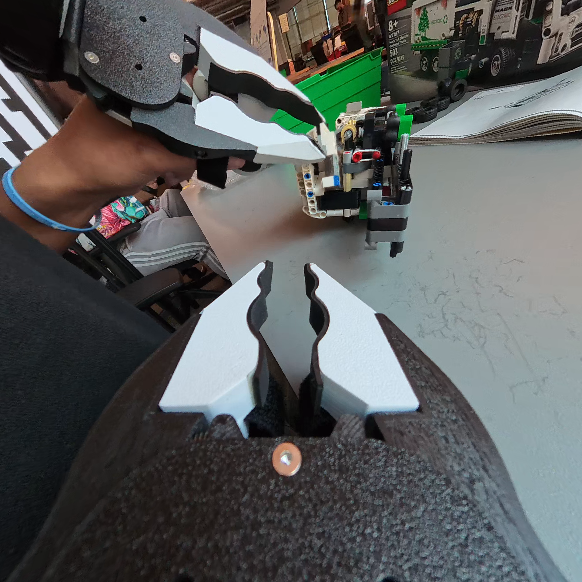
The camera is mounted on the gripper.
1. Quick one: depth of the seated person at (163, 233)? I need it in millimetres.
973 millimetres
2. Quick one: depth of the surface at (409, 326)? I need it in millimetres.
153 millimetres
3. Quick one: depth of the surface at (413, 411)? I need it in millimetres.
62 millimetres
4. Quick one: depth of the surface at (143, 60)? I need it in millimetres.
135 millimetres
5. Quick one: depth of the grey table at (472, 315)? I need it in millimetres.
144 millimetres
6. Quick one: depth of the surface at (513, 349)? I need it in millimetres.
123 millimetres
